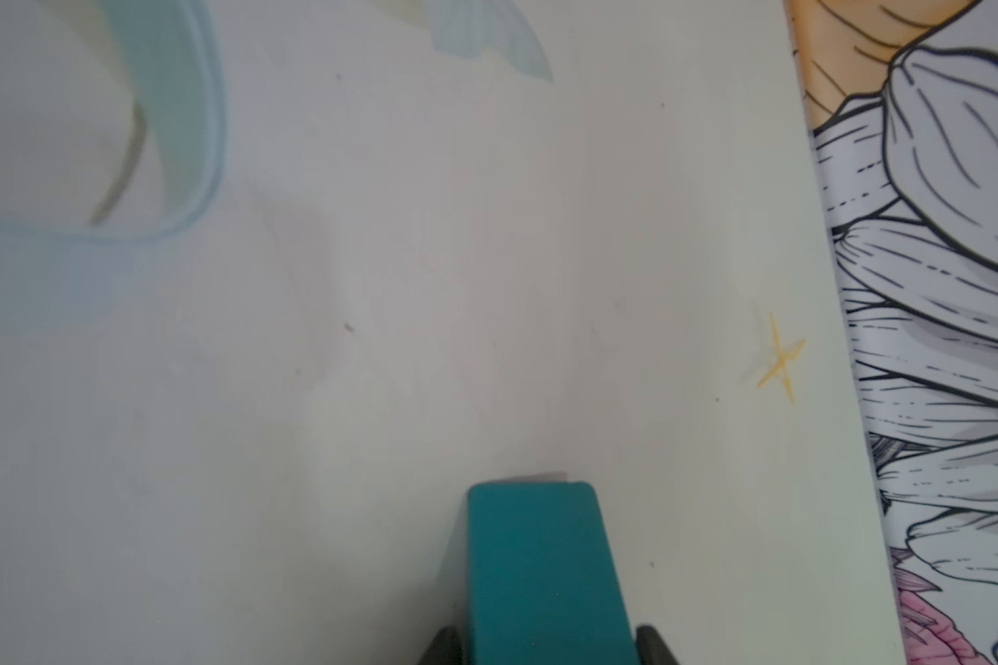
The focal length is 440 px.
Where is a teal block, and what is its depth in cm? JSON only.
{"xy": [554, 664], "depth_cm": 7.5}
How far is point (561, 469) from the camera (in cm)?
11.1
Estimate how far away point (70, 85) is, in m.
0.06
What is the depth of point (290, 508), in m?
0.08
